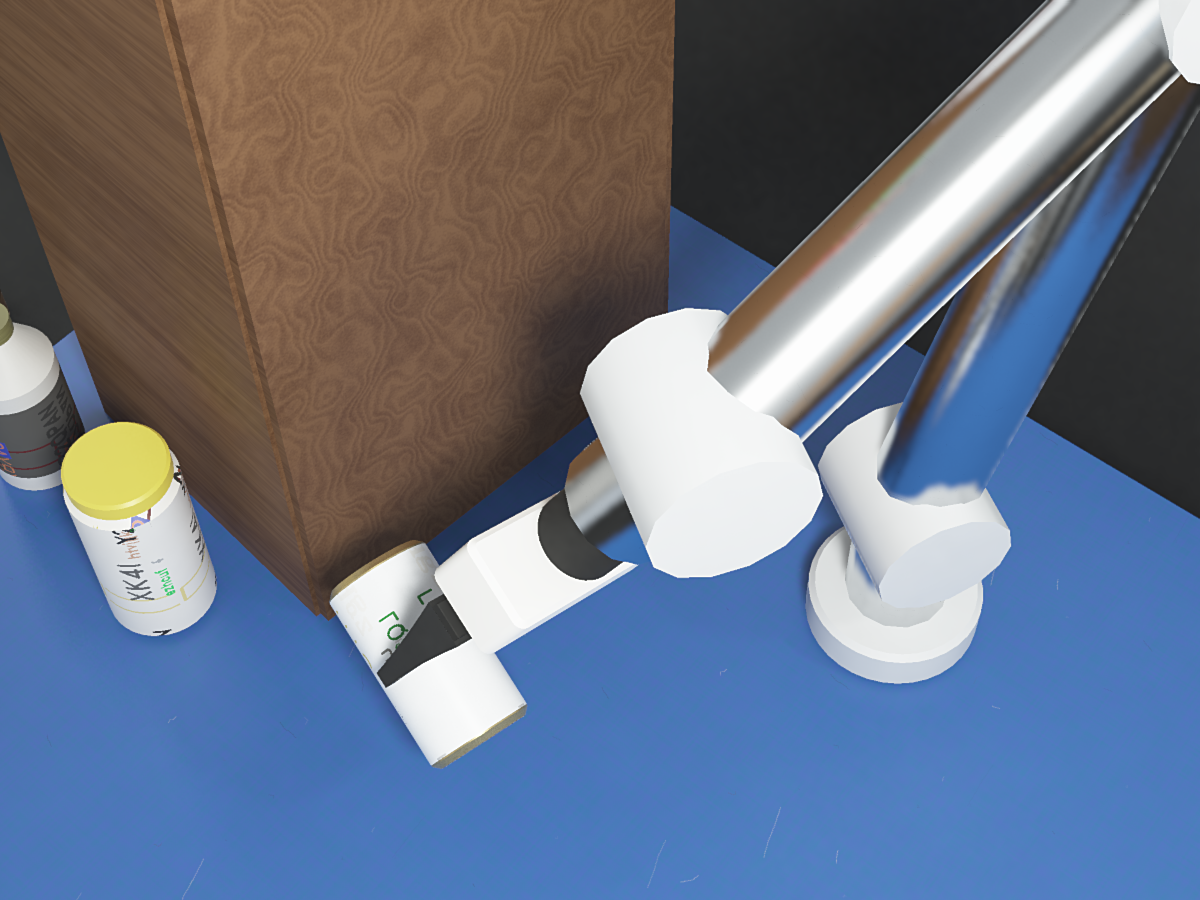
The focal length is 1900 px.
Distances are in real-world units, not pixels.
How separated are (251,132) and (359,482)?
1.052 ft

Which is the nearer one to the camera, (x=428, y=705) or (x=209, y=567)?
(x=428, y=705)

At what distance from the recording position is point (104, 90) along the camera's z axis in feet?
3.175

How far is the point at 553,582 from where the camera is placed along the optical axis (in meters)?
0.969

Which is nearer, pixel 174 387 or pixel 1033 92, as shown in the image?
pixel 1033 92

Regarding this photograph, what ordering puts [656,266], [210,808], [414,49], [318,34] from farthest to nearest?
[656,266], [210,808], [414,49], [318,34]

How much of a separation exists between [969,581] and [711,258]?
394mm

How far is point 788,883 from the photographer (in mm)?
1162

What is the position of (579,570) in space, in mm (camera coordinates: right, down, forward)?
(-10, 61, 966)

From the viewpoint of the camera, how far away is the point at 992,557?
115.7cm

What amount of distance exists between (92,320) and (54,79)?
266mm

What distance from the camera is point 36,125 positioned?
1090 mm

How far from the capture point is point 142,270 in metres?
1.104

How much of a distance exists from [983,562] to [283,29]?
0.533 m

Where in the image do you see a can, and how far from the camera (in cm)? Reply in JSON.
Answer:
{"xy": [437, 689], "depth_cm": 108.5}

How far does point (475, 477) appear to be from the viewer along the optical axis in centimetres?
130.5

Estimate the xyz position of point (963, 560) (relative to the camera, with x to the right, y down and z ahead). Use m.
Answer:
(0.219, 0.067, 1.148)

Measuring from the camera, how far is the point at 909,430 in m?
1.099
